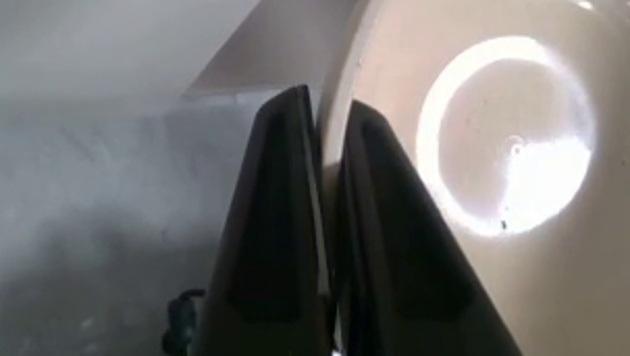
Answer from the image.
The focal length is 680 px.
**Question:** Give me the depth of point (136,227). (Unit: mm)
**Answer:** Roughly 770 mm from the viewpoint.

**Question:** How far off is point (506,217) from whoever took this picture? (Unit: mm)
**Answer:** Roughly 175 mm from the viewpoint.

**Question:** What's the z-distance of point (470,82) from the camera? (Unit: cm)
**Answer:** It's about 16.6 cm away.

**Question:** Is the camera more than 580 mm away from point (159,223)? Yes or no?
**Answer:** Yes.

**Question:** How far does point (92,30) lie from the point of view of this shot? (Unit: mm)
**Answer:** Point (92,30) sits about 424 mm away.

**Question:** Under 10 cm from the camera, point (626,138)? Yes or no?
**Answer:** No.

